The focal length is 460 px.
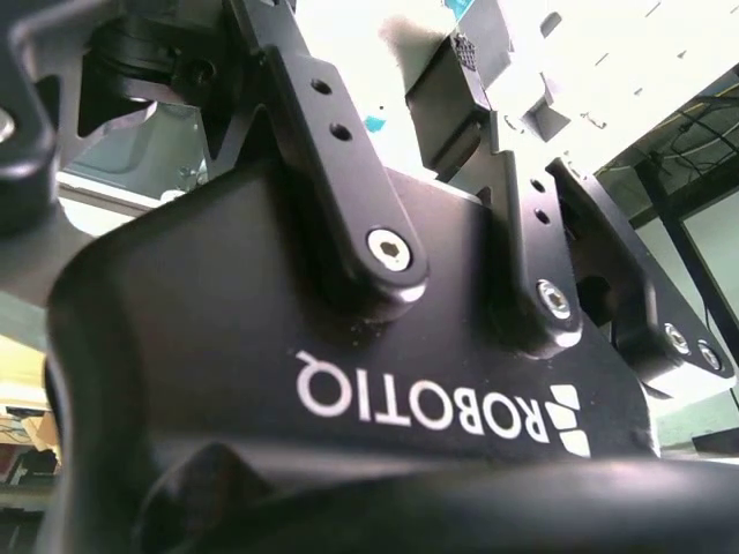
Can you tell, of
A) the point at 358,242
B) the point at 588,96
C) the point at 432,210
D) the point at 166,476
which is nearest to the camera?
the point at 166,476

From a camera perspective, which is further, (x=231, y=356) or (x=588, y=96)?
(x=588, y=96)

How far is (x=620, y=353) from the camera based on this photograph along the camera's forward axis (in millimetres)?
110

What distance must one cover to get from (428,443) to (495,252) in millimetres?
48

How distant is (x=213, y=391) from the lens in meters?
0.058

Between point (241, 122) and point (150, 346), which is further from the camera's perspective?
point (241, 122)

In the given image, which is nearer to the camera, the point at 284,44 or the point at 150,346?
the point at 150,346

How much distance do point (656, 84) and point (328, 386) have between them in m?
0.445

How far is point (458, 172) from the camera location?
14.1 cm

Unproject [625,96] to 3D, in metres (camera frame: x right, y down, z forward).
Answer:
(0.226, -0.157, 0.397)

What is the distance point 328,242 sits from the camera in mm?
74

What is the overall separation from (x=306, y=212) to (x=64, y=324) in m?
0.040

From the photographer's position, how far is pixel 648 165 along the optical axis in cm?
166.7

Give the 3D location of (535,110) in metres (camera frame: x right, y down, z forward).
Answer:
(0.137, -0.135, 0.372)

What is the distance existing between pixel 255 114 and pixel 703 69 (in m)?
0.429

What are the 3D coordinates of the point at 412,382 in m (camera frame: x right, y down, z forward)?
(0.007, 0.017, 0.072)

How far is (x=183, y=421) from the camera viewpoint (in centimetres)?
5.4

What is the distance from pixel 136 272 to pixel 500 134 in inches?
4.06

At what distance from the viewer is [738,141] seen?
1587 mm

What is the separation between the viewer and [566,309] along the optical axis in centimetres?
8.9

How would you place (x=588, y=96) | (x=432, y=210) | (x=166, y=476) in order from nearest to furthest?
1. (x=166, y=476)
2. (x=432, y=210)
3. (x=588, y=96)

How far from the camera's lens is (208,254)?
69 millimetres
